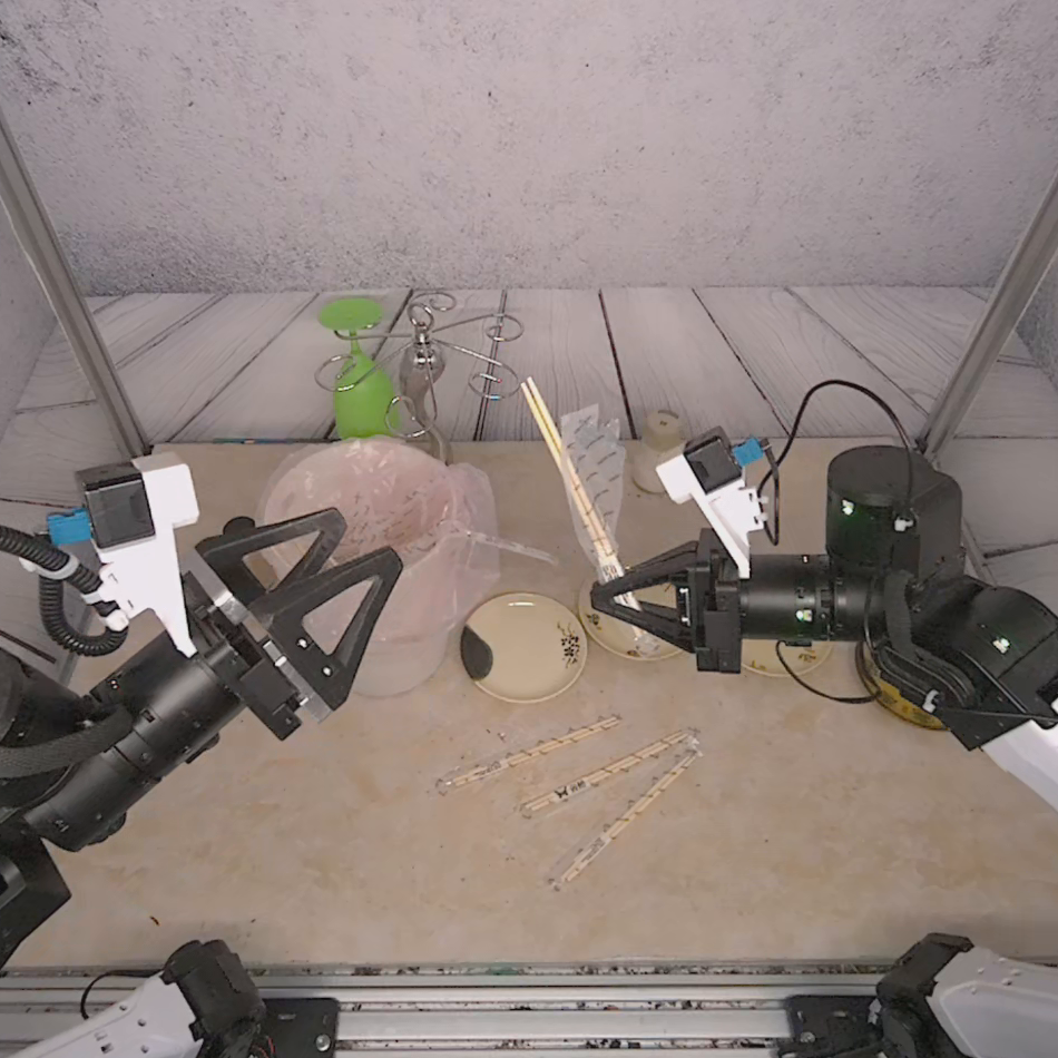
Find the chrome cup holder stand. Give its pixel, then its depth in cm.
(425, 343), 92.6 cm
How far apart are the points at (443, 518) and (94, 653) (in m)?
0.459
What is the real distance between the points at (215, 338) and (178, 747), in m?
0.835
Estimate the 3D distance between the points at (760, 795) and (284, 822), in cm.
50.5
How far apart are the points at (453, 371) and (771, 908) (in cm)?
64.8
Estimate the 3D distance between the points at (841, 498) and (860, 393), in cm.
7.0
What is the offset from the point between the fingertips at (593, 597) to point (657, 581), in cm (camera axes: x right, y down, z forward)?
3.9, -1.4, -3.3
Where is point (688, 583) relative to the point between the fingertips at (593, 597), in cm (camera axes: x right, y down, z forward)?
5.6, -1.4, -4.7
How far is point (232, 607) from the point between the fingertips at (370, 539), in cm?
8.3
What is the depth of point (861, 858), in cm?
85.8
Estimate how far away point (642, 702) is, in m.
0.968
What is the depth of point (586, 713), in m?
0.961
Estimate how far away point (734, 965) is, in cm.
81.4
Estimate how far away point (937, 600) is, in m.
0.495
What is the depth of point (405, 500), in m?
0.856
